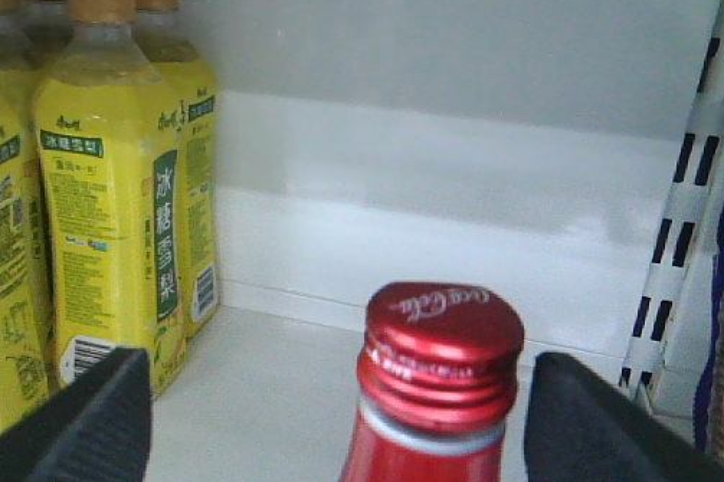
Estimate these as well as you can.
Quick one: lateral offset from the jaws to the red cap at (442, 343), in centimeters?
1.6 centimeters to the right
up or down, tool frame, gripper line to the red cap at (442, 343), how far
(in centimeters)
1.2 centimeters up
what is distance of the red cap at (442, 343) to the camera
(in centimeters)
11.4 centimeters
